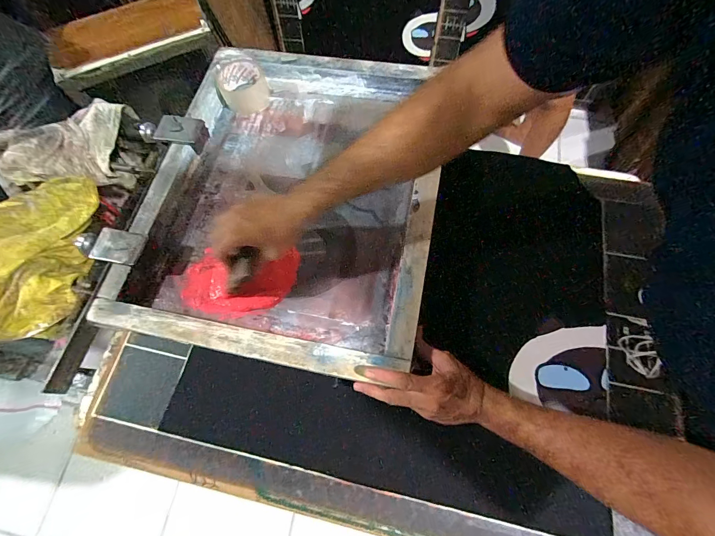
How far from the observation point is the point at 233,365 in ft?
1.68

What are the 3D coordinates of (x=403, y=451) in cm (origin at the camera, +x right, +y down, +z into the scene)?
(6.3, 25.2, 46.0)

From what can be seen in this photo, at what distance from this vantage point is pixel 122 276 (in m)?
0.50

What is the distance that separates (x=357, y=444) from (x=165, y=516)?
1084mm

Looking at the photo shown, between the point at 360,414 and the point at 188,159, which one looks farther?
the point at 188,159

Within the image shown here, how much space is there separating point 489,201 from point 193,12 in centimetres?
116.9

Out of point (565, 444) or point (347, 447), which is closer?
point (565, 444)

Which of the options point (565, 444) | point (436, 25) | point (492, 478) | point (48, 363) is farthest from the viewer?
point (436, 25)

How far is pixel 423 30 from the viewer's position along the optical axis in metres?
1.43

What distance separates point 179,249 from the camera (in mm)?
548

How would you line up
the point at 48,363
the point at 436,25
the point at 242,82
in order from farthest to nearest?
the point at 436,25
the point at 242,82
the point at 48,363

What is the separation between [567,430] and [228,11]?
1.80 m

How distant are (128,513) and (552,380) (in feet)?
4.57

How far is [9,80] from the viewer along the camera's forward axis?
2.908 ft

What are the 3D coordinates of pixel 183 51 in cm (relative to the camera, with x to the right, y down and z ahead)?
(-54.4, -67.6, 104.8)

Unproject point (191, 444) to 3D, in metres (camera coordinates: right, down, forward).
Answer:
(-0.229, 0.242, 0.461)

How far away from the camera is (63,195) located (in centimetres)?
57.1

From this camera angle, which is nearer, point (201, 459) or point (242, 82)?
point (201, 459)

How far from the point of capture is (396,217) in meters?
0.55

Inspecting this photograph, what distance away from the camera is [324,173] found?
39.9 cm

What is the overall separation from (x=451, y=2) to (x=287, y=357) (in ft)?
5.02

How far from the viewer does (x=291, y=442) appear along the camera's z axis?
46.6cm

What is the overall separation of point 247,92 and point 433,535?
2.510 feet
